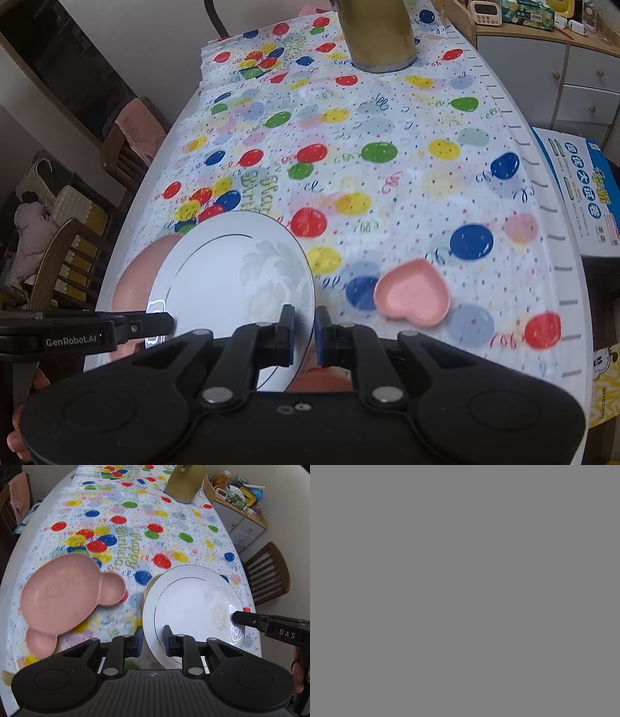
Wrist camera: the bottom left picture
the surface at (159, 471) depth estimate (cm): 55.4
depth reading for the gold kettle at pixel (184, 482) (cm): 44.3
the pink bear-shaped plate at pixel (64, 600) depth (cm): 26.2
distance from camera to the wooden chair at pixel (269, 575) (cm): 81.5
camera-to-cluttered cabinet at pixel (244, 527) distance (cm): 81.5
